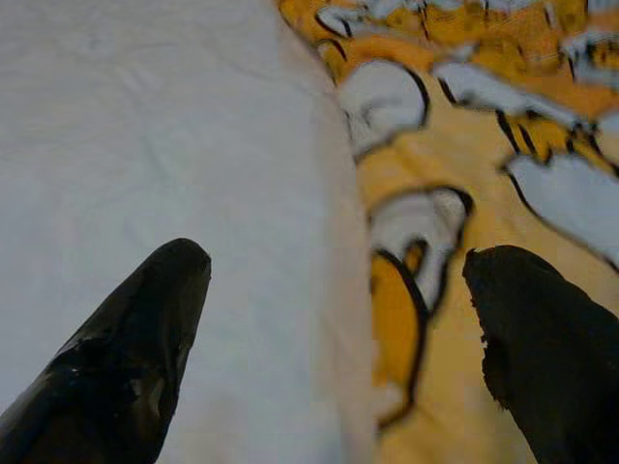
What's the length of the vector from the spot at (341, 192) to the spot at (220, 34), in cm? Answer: They're about 41.6 cm apart.
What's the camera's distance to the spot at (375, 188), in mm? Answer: 270 mm from the camera.
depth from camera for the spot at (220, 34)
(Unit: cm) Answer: The camera is 58.5 cm from the spot at (220, 34).
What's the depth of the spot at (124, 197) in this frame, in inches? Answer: 12.9 in from the camera.
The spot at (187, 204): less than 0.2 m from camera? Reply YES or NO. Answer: NO.
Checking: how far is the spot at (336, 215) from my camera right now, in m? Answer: Its depth is about 0.292 m.
